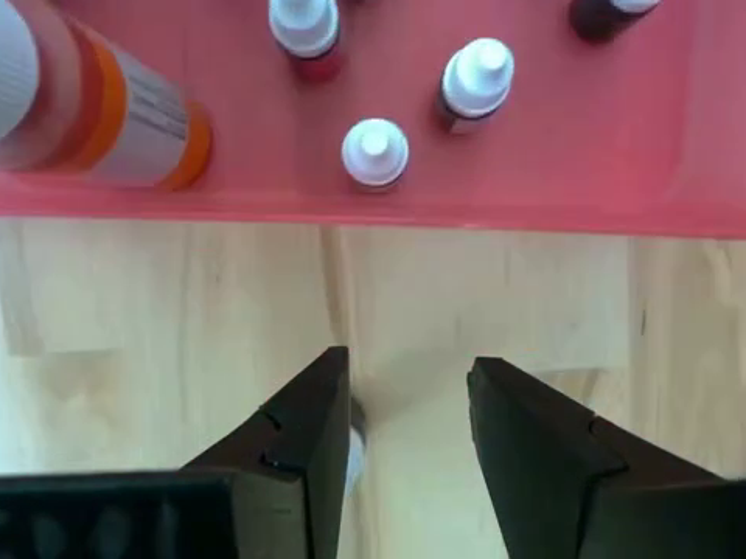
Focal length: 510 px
To get to the bottle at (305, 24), what vertical direction in the photo does the pink tray at (673, 132) need to move in?
Answer:
up
Assuming the fingertips can cover 0.1 m in a straight line, is the white cap at (477, 76) too far for them to reach? (yes/no)
Answer:
No.
To get the pink tray at (673, 132) over to the bottle, would it have to go right or left in the image?
Answer:
left
